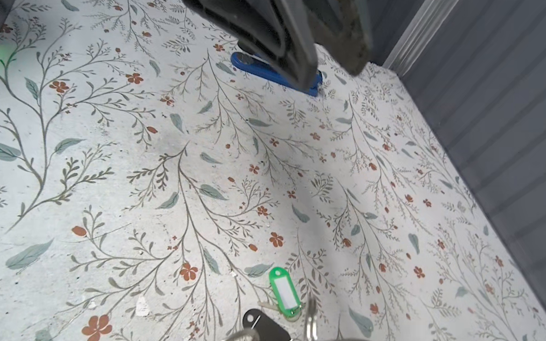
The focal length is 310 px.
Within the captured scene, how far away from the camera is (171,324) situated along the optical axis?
0.810 feet

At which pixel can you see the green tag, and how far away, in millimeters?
(284, 293), 291 millimeters

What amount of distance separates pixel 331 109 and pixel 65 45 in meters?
0.374

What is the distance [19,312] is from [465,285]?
0.474 m

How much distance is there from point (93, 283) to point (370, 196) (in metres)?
0.339

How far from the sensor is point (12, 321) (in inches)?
8.58

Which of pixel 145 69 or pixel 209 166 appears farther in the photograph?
pixel 145 69

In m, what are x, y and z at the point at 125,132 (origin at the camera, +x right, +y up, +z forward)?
(-0.153, 0.036, 0.351)

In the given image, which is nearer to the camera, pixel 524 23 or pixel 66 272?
pixel 66 272

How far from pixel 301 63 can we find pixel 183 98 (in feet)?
1.107

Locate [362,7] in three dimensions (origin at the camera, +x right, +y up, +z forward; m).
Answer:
(0.031, 0.052, 0.107)

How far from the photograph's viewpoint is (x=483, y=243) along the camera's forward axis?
470 millimetres

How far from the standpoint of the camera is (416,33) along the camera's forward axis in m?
0.746

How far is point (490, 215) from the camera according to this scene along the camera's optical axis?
0.559m

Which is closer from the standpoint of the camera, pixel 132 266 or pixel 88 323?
pixel 88 323

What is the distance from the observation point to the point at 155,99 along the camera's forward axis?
1.304 feet

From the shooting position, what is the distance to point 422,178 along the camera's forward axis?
1.705ft

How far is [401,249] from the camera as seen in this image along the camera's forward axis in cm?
39.1

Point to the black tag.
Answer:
(265, 328)
